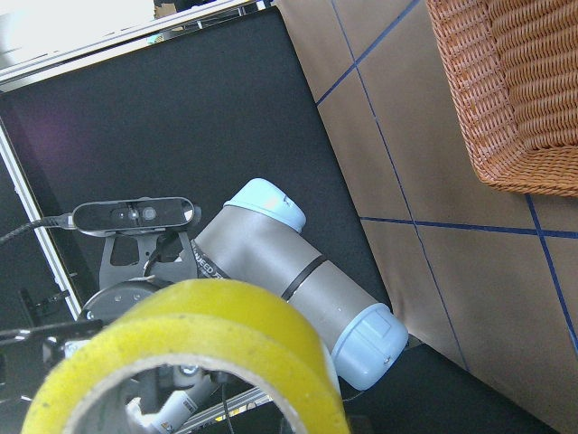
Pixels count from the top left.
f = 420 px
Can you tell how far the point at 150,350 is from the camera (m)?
It's roughly 0.116 metres from the lens.
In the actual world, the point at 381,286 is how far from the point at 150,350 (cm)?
Around 140.9 centimetres, point to point.
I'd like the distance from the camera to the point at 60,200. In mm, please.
1307 millimetres.
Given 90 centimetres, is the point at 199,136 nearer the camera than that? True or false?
false
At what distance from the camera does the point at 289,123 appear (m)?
Its depth is about 1.393 metres.
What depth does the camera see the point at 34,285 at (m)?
It's 1.248 metres away.
